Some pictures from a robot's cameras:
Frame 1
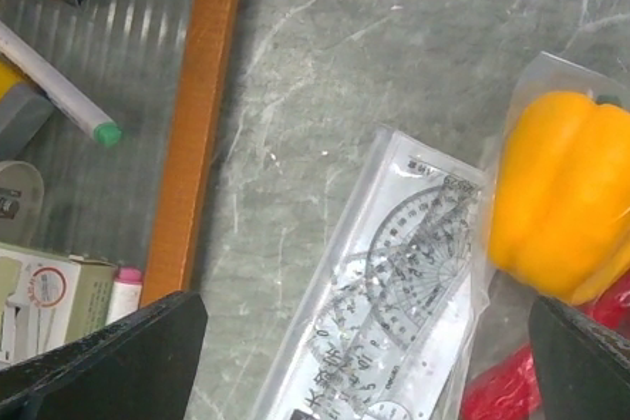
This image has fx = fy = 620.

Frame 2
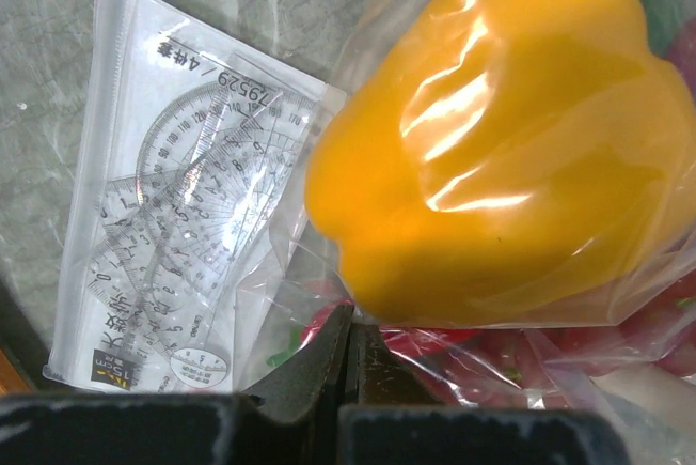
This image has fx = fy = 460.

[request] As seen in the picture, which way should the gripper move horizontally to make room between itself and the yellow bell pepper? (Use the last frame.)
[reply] left
